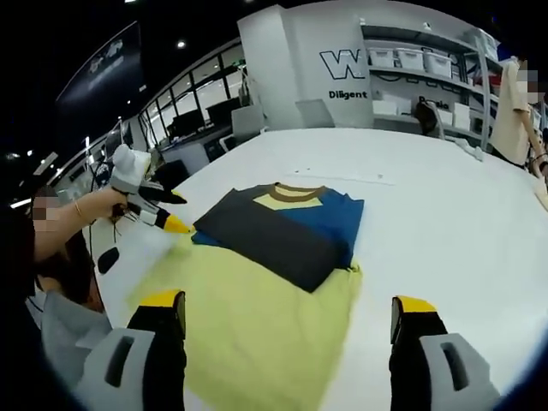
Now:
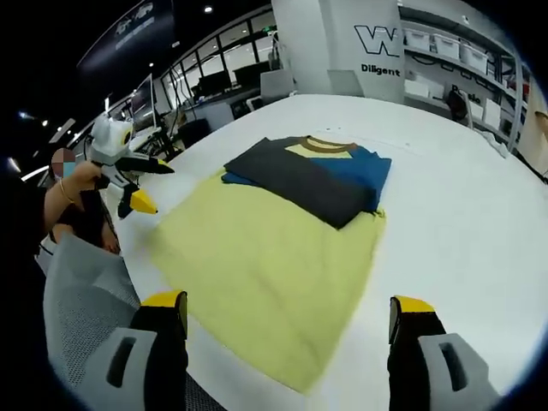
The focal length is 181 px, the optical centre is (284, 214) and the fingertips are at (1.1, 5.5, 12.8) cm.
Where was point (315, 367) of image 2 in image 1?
out of view
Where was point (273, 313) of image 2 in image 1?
[255, 383]
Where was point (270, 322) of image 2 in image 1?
[253, 390]
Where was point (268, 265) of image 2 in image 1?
[244, 336]
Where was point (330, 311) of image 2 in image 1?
[311, 375]
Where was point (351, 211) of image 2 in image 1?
[323, 270]
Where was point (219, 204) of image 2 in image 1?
[191, 270]
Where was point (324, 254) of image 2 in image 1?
[298, 321]
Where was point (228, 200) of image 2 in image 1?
[199, 266]
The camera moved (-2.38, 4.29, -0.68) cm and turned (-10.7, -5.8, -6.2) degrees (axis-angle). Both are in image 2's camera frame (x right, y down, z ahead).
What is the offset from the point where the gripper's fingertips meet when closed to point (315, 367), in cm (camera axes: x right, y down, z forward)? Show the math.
In image 1: out of view, so can't triangulate
Estimated depth ≈ 12.2 cm
Right of the camera ≈ 2.8 cm
Down from the camera ≈ 14.3 cm
Offset = (right, down, depth) - fingertips = (2.8, 14.3, 12.2) - (1.1, 5.5, 12.8) = (1.7, 8.8, -0.6) cm
Between the fingers? no
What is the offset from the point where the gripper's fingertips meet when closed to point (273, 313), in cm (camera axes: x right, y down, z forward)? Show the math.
In image 1: (255, 383)
Lens distortion: too large to triangulate
Estimated depth ≈ 16.8 cm
Right of the camera ≈ -1.1 cm
Down from the camera ≈ 10.3 cm
Offset = (right, down, depth) - fingertips = (-1.1, 10.3, 16.8) - (1.1, 5.5, 12.8) = (-2.2, 4.8, 4.0) cm
Between the fingers? no
